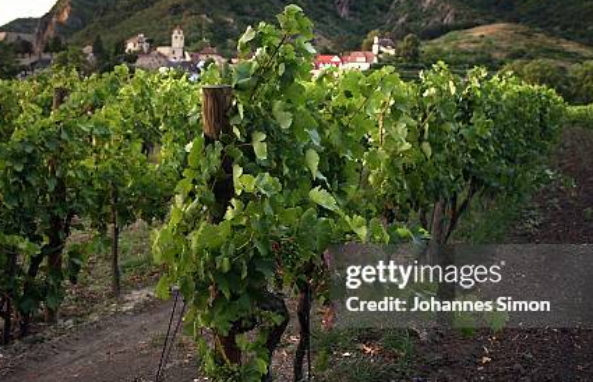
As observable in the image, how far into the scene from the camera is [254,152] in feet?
11.3

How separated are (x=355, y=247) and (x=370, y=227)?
67cm

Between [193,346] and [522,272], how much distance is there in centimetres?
479

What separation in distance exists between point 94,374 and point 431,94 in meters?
4.28

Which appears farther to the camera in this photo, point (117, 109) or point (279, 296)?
point (117, 109)

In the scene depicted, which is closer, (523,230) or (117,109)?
(117,109)

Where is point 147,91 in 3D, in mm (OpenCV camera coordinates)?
(-2724, -1821, 10888)

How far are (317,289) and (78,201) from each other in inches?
138

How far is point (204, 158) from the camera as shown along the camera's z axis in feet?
10.8

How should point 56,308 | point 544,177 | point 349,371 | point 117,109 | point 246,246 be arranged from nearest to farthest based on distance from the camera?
point 246,246 → point 349,371 → point 56,308 → point 117,109 → point 544,177

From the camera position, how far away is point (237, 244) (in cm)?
306

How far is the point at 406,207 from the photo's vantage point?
245 inches

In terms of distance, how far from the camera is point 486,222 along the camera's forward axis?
10.8 metres

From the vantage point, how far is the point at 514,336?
20.8ft

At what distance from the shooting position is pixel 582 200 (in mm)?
14032

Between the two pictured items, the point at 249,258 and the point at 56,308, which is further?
the point at 56,308

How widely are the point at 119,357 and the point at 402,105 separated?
355 cm

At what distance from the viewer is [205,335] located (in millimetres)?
6391

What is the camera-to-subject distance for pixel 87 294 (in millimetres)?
7705

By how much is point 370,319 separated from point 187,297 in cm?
310

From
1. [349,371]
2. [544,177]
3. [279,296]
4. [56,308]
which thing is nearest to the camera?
[279,296]

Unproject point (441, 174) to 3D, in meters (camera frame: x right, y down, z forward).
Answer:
(1.50, -0.17, 6.41)

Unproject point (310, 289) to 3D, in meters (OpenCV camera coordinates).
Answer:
(0.10, 0.71, 4.36)
